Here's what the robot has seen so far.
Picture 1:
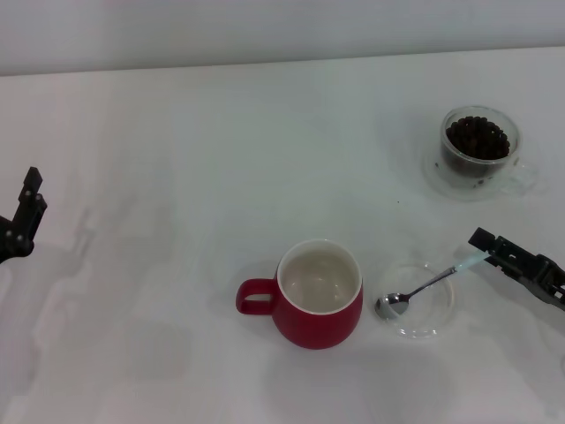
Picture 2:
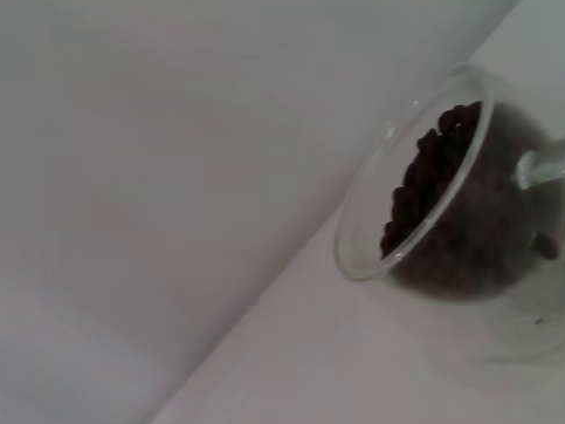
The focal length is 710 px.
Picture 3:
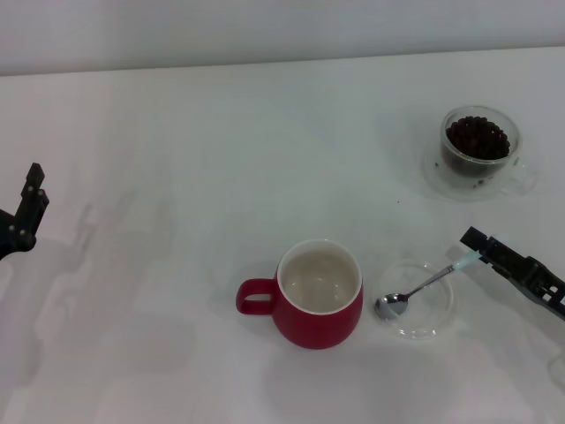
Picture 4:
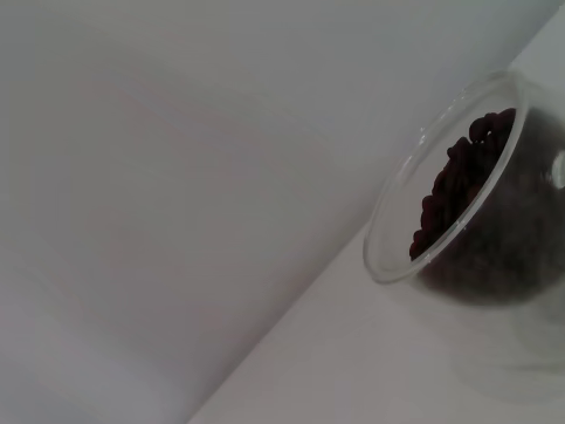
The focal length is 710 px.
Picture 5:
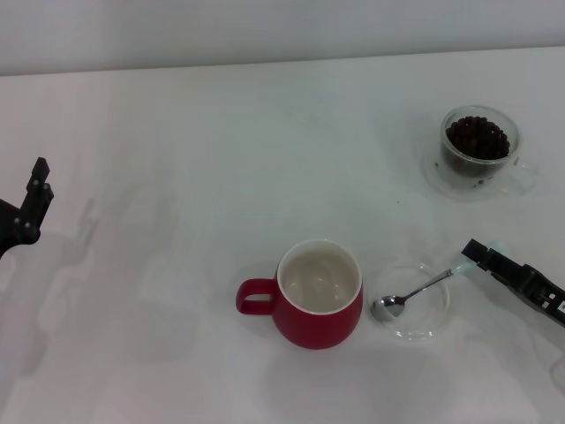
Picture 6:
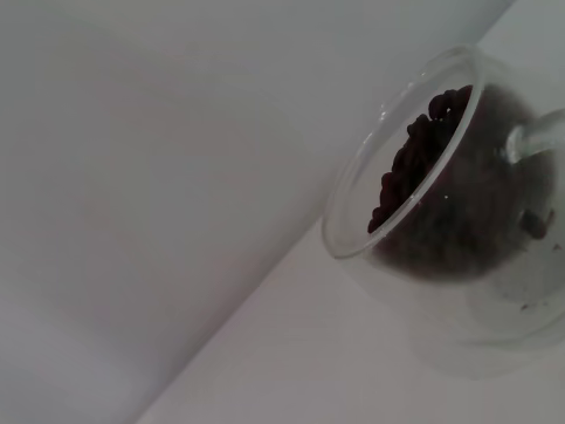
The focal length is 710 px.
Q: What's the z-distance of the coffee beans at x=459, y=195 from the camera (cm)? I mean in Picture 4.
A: 28.3 cm
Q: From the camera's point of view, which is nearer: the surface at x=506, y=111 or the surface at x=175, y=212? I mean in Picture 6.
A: the surface at x=506, y=111
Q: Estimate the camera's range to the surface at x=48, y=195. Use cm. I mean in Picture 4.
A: 55.9 cm
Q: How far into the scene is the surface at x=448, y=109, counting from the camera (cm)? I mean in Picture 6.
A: 28.5 cm
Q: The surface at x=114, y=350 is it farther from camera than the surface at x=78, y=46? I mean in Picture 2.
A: yes
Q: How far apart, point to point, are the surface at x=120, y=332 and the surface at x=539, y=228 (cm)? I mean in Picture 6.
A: 46.1 cm
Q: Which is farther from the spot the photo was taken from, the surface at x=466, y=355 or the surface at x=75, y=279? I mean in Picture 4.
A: the surface at x=75, y=279
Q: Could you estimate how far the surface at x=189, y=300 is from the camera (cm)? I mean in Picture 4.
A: 60.7 cm
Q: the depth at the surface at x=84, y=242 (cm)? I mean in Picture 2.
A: 58.5 cm
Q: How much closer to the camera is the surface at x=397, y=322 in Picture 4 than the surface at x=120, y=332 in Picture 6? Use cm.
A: 22.1 cm
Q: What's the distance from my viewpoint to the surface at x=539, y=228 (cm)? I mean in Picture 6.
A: 24.6 cm
